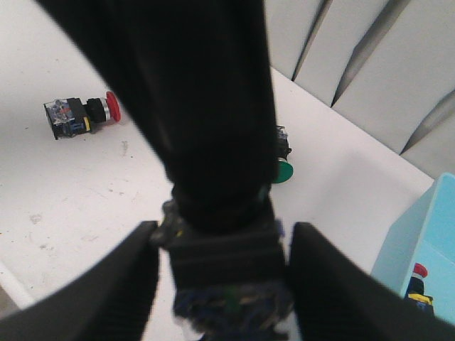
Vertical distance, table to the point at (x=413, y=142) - 31 mm
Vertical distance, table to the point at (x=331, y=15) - 133 mm
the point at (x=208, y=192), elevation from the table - 274 mm
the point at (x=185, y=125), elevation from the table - 293 mm
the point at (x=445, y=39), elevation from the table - 184 mm
